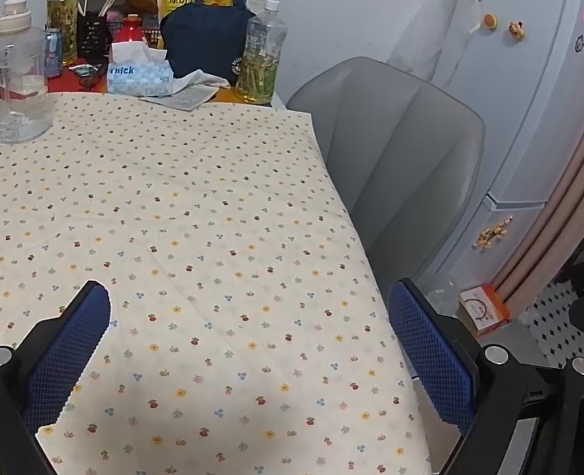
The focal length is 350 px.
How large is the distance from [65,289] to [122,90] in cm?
46.0

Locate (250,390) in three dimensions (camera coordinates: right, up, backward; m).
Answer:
(-0.031, -0.133, -0.281)

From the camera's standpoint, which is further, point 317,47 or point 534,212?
point 534,212

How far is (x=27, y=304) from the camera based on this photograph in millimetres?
260

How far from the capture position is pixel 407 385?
32.2 centimetres

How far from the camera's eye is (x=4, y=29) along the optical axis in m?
0.302

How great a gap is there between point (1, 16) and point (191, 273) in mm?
458

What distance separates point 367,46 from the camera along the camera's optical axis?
1.111 metres

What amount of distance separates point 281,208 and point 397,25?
40.13 inches

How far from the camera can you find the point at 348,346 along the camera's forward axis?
1.118ft

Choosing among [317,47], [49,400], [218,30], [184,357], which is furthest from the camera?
[317,47]

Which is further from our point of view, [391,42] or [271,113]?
[391,42]

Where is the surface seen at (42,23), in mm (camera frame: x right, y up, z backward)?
(-770, 649, -729)

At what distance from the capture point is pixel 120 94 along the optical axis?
583 millimetres

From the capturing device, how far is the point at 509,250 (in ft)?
4.322

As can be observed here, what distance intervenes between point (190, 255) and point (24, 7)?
1.467ft

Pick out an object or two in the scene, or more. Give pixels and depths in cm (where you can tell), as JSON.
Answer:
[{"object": "crumpled white tissue", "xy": [199, 79], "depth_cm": 69.9}, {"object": "clear water jug", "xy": [16, 76]}, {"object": "navy bag", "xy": [207, 36], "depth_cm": 66.0}, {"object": "tea bottle", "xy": [261, 53], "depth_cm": 64.9}, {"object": "tissue box", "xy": [139, 76], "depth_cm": 58.3}, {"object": "blue can", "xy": [53, 51], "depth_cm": 56.2}]

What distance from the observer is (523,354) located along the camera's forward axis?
1327mm
